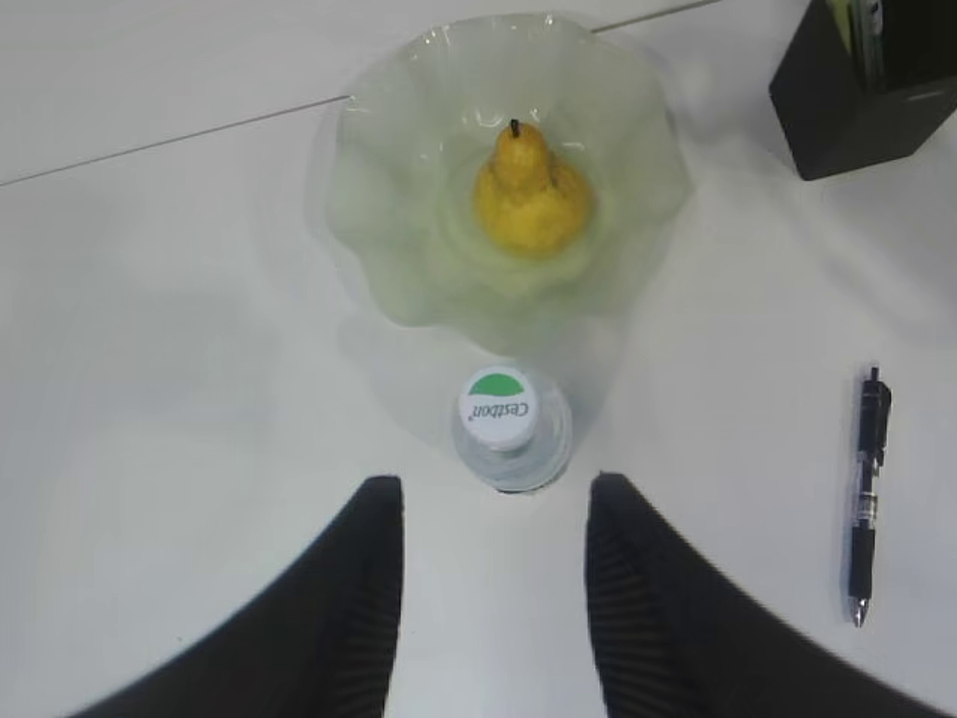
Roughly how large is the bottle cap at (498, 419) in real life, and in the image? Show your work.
Actual size ≈ 3.3 cm
Edge pixels: (498, 367), (498, 450)
Size in pixels = 450 − 367 = 83 px
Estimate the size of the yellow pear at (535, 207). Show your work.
Actual size ≈ 7.1 cm
Edge pixels: (490, 159), (569, 242)
Size in pixels = √((569 − 490)² + (242 − 159)²) = 115 px
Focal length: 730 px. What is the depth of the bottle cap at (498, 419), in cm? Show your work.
Depth = focal length × actual size / size in pixels = 730 × 3.3 / 83 = 29.0 cm
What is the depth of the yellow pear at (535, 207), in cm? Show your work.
Depth = focal length × actual size / size in pixels = 730 × 7.1 / 115 = 45.1 cm
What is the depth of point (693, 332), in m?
0.464
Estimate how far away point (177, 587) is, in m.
0.460
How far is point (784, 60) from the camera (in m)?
0.464
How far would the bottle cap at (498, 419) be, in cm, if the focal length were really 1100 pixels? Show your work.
Depth = focal length × actual size / size in pixels = 1100 × 3.3 / 83 = 43.7 cm
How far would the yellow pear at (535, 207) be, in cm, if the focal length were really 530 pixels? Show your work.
Depth = focal length × actual size / size in pixels = 530 × 7.1 / 115 = 32.7 cm
